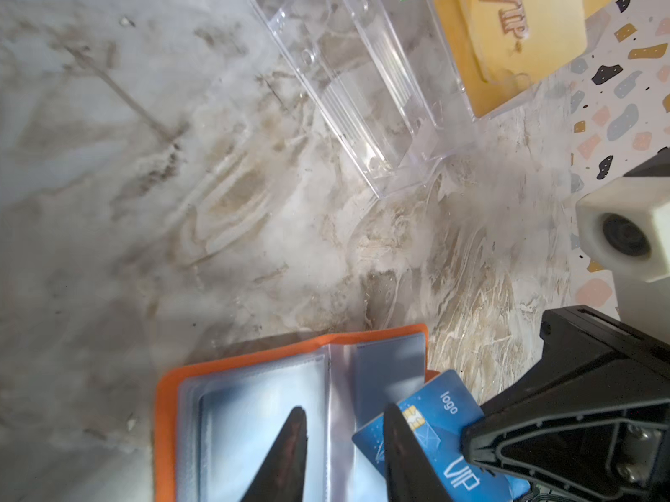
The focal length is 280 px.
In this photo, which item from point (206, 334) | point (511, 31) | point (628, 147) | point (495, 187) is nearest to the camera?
point (206, 334)

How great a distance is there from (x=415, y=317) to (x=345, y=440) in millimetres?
94

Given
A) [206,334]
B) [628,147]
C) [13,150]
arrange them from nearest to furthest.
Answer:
[13,150]
[206,334]
[628,147]

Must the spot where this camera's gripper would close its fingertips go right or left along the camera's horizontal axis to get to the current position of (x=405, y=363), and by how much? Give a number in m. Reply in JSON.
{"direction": "right", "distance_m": 0.039}

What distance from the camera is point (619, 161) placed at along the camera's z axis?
542mm

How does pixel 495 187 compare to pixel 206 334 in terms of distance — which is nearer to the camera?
pixel 206 334

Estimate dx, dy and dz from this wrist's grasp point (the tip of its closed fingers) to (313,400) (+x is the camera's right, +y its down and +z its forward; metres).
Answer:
(-0.013, 0.013, 0.043)

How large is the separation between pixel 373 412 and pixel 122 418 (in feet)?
0.36

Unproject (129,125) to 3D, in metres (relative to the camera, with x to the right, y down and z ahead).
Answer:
(-0.069, -0.039, 0.100)

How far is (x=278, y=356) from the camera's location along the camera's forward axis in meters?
0.13

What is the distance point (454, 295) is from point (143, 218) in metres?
0.23

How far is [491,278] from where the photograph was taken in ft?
0.96

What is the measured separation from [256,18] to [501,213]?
29.2 cm

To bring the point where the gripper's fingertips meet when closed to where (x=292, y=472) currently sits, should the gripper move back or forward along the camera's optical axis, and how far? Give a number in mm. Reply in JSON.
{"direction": "back", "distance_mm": 24}

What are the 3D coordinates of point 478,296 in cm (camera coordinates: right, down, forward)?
(14.1, 4.3, 27.0)

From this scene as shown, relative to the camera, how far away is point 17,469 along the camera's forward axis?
8.1cm

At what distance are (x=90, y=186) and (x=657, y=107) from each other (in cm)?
81.8

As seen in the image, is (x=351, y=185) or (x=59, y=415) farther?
(x=351, y=185)

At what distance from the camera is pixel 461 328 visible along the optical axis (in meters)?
0.25

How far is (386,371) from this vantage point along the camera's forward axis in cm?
15.4

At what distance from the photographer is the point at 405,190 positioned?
198 millimetres

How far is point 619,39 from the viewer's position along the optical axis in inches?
21.25

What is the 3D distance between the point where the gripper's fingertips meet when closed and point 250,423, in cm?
4.7

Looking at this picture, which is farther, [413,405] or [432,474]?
[413,405]

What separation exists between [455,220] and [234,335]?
200mm

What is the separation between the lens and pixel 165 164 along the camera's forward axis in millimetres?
106

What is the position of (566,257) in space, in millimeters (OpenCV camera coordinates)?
(442, 13, 520)
